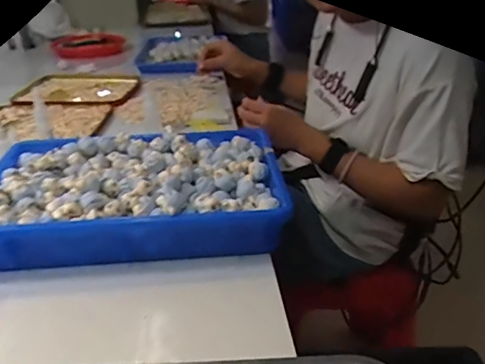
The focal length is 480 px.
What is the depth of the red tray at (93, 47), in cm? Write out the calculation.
Endpoints: (52, 48), (126, 41)
Physical size ≈ 22.0 cm
Size in the image = √((126 - 52)² + (48 - 41)²) = 74 px
Distance from the camera = focal length × physical size / size in the image = 480 × 22.0 / 74 = 142.7 cm
